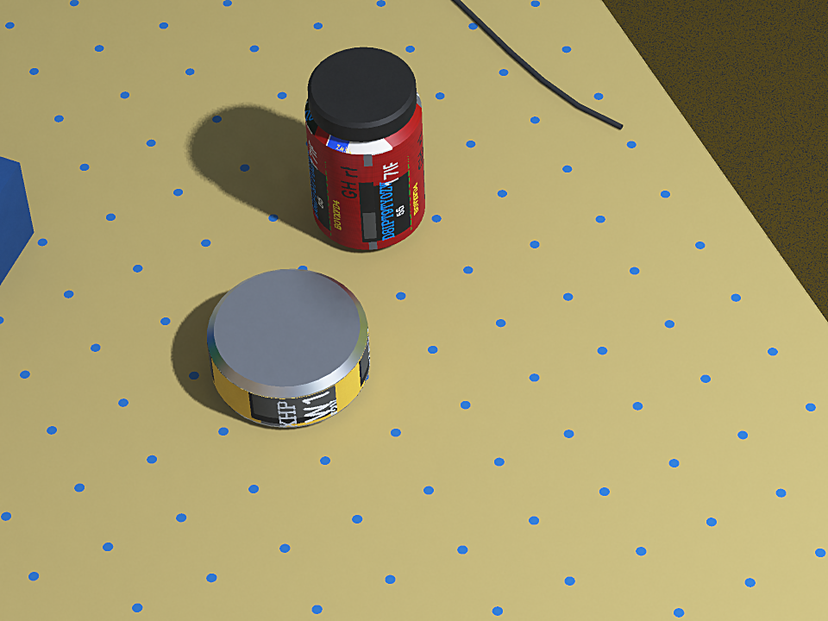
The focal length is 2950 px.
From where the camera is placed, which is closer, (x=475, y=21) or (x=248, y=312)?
(x=248, y=312)

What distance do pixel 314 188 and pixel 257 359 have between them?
117 mm

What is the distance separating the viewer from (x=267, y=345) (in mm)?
1542

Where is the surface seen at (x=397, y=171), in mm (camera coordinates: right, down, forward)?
(-9, -74, 1572)

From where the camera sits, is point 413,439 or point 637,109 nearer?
point 413,439

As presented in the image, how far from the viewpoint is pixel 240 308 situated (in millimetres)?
1558

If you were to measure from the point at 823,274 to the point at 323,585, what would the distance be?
117.4 centimetres

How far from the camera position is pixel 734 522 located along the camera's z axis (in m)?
1.51

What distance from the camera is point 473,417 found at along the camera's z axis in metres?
1.55

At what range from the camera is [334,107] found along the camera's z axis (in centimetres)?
154.7

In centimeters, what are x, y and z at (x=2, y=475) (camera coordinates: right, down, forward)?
(-21.5, 8.6, 153.9)

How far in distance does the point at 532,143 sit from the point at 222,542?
313 mm

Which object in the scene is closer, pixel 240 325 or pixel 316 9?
pixel 240 325

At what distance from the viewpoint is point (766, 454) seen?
1534 mm

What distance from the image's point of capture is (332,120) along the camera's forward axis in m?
1.54

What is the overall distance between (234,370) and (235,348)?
0.01 m

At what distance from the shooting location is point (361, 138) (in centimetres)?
154.7

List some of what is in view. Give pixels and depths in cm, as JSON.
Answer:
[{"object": "jar", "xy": [365, 148], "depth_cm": 155.3}]
